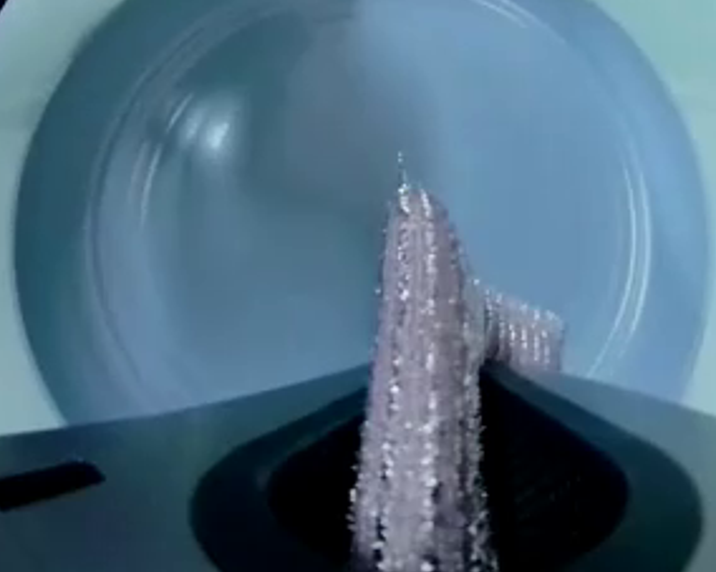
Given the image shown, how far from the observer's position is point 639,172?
0.385 ft

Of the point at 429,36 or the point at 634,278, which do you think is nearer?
the point at 634,278

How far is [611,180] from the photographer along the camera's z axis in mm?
124

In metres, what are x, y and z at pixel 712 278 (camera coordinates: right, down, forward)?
(0.155, 0.006, 0.128)

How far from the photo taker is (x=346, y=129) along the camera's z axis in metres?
0.144

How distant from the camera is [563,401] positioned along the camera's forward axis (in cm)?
8.2

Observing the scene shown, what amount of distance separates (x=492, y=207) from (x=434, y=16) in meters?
0.100

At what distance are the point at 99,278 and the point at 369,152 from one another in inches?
4.28

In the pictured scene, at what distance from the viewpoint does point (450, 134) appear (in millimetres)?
141

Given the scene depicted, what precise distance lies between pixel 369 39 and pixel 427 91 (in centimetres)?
3.9

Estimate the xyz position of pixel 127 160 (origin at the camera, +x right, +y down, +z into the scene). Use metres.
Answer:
(-0.091, -0.043, 0.138)

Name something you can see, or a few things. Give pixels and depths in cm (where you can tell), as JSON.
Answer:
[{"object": "plate", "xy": [283, 152], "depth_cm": 14.3}, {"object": "scrubber", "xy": [417, 404]}]

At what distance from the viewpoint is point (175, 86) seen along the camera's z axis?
142 millimetres

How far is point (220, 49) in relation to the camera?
0.145 metres

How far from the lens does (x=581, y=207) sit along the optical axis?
128 millimetres

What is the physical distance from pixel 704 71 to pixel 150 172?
0.296m

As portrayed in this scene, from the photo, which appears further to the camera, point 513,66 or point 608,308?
point 513,66
